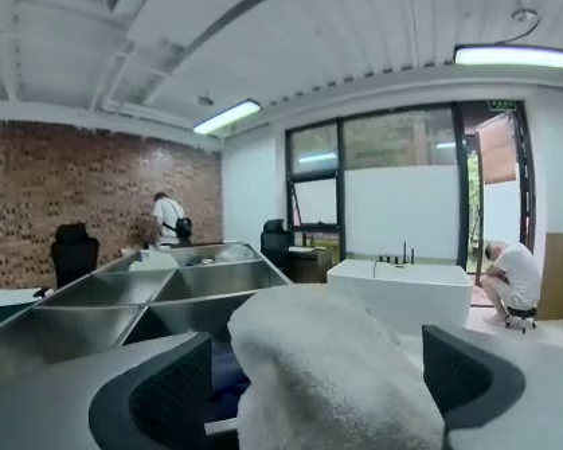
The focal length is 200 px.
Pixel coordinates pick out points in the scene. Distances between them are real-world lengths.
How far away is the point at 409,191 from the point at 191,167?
11.961 feet

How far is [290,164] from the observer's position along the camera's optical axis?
3.490 meters

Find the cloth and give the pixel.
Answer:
(331, 415)

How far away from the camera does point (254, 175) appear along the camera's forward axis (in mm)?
3677

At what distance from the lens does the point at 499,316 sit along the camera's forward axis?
53.75 inches

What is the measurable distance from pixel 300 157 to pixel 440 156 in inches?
86.60

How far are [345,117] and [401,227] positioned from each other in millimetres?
1921

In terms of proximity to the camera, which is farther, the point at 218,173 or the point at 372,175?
the point at 218,173

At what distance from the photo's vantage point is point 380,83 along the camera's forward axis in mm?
2106

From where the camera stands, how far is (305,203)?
341.9cm

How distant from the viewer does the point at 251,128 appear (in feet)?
12.014

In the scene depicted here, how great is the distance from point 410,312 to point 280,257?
1568mm

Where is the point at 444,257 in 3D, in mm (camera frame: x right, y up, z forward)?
(2203, -440, 2197)

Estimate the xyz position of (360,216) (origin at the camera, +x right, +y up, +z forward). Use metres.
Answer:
(1.177, 0.128, 2.865)

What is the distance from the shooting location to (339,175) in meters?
2.960

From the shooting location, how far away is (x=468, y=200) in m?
1.974

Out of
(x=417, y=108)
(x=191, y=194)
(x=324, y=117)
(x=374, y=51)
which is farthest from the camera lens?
(x=191, y=194)

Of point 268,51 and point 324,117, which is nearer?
point 268,51
